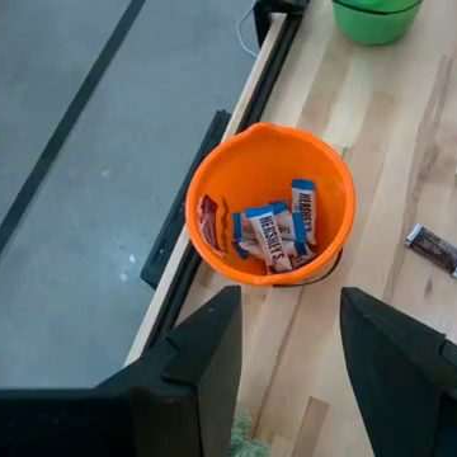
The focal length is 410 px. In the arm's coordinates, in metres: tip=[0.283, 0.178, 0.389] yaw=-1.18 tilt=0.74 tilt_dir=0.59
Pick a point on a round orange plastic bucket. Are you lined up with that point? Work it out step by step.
Round orange plastic bucket: at (274, 154)
Spot straight below the gripper: (329, 373)
Offset right in the image ≈ -0.042 m
Offset up in the image ≈ 0.229 m
Image right, in the arm's axes = (cos(yaw), sin(yaw)) = (cos(-1.18), sin(-1.18)) = (0.381, -0.925)
Image up, in the arm's axes = (-sin(yaw), cos(yaw)) = (0.925, 0.381)
Move = offset right × image right + offset up × image up = -0.042 × (0.381, -0.925) + 0.229 × (0.925, 0.381) = (0.196, 0.126) m
Goal = tip + move = (0.283, 0.178) + (0.196, 0.126) = (0.479, 0.304) m
Distance to move = √(0.196² + 0.126²) = 0.233 m
Lined up (within 0.02 m)? 0.233 ≥ 0.02, so no
